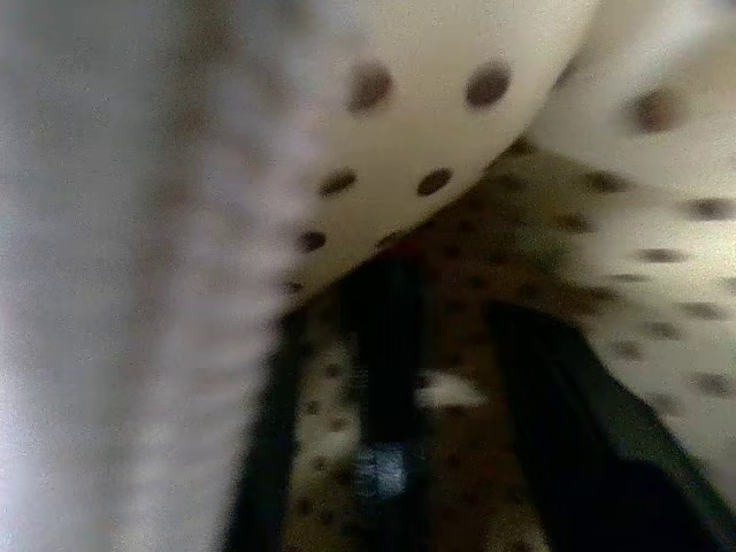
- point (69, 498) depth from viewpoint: 8 centimeters.
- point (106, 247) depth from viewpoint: 7 centimeters.
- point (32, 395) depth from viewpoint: 8 centimeters.
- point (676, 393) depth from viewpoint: 8 centimeters.
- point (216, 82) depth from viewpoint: 6 centimeters.
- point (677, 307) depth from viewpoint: 8 centimeters.
